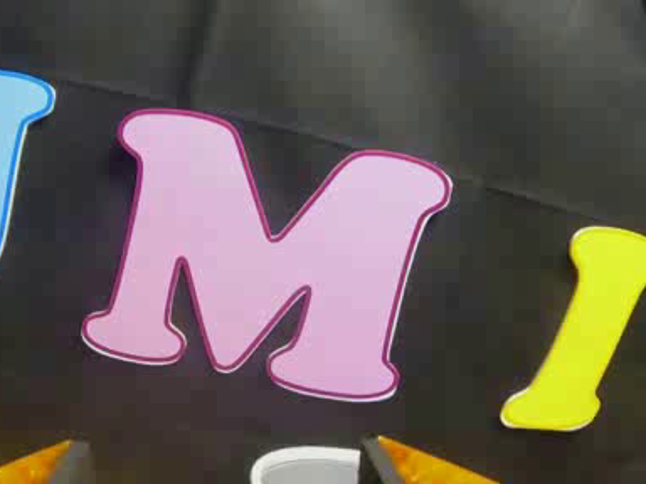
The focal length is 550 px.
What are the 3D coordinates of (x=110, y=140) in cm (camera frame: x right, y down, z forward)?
(-23.7, -13.0, 56.1)

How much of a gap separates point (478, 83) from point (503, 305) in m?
0.297

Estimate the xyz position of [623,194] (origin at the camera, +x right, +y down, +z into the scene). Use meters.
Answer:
(0.403, -0.064, 0.633)

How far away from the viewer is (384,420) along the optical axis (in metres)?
0.632

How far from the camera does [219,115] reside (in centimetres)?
56.9

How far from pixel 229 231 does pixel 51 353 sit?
0.930ft

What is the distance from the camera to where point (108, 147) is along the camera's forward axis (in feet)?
1.843

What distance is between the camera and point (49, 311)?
0.576 m

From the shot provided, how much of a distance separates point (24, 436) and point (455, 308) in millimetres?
584

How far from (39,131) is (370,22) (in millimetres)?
414

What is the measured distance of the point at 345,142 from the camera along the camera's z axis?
0.587 metres

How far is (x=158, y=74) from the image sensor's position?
55.6 centimetres

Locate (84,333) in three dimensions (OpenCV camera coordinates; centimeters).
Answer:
(-27.6, 12.7, 58.1)

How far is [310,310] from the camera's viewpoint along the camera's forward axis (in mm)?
600

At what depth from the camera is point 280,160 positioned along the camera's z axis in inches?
22.88

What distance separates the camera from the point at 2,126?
538 mm

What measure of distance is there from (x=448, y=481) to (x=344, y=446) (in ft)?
1.841

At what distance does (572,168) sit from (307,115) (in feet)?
1.117
